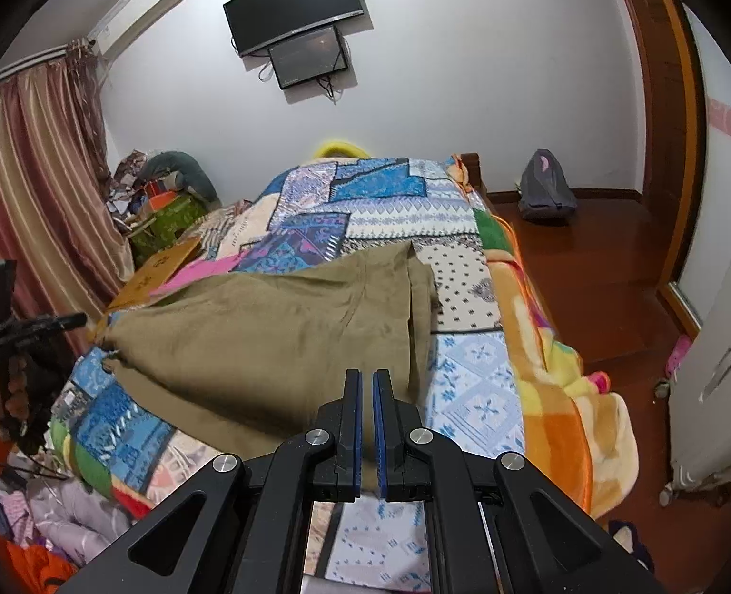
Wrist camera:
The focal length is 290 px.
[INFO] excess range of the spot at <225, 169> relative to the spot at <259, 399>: 148.4 centimeters.
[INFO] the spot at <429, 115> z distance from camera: 139.2 centimeters.
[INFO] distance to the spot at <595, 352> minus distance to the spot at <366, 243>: 29.1 centimeters.
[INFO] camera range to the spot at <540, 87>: 113.8 centimeters.
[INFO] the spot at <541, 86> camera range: 113.2 centimeters.
